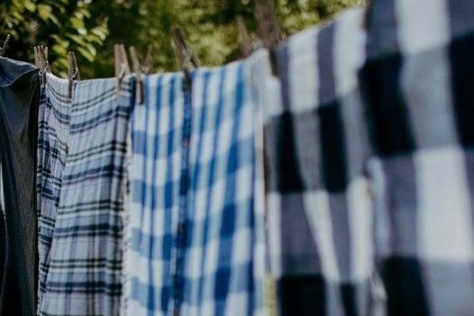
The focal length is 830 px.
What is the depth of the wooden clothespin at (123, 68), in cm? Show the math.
Edge pixels: (115, 44), (119, 92)
Actual span: about 10.4 cm
Apparent span = sqrt((119 - 115)^2 + (92 - 44)^2) = 48 px
Depth = focal length * actual span / apparent span = 830 * 10.4 / 48 = 179.8 cm
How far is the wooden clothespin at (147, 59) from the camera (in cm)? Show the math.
Edge pixels: (148, 45), (147, 74)
Actual span: about 6.1 cm
Apparent span = sqrt((148 - 147)^2 + (74 - 45)^2) = 29 px
Depth = focal length * actual span / apparent span = 830 * 6.1 / 29 = 174.6 cm
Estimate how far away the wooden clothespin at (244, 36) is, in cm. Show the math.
Edge pixels: (238, 15), (248, 56)
Actual span: about 7.0 cm
Apparent span = sqrt((248 - 238)^2 + (56 - 15)^2) = 42 px
Depth = focal length * actual span / apparent span = 830 * 7.0 / 42 = 138.3 cm
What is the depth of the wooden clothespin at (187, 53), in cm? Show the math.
Edge pixels: (176, 28), (190, 84)
Actual span: about 10.8 cm
Apparent span = sqrt((190 - 176)^2 + (84 - 28)^2) = 58 px
Depth = focal length * actual span / apparent span = 830 * 10.8 / 58 = 154.6 cm
